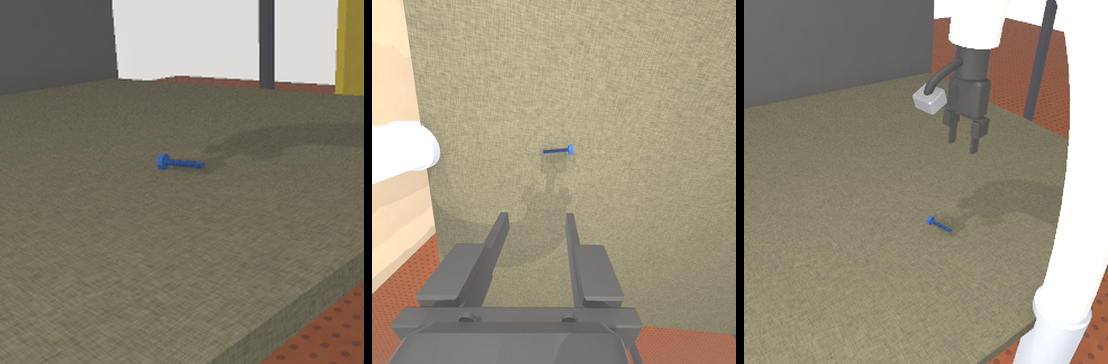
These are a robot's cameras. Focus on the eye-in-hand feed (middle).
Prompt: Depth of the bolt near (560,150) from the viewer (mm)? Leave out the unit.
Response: 279

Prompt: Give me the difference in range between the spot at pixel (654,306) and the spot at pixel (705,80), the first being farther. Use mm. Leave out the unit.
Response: 255

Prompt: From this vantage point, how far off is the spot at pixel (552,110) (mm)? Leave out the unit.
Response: 263

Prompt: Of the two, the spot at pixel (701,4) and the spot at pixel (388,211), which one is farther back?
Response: spot at pixel (388,211)

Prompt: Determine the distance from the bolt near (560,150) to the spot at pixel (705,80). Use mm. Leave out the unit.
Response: 270

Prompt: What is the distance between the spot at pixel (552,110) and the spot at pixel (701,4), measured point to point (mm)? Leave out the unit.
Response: 256

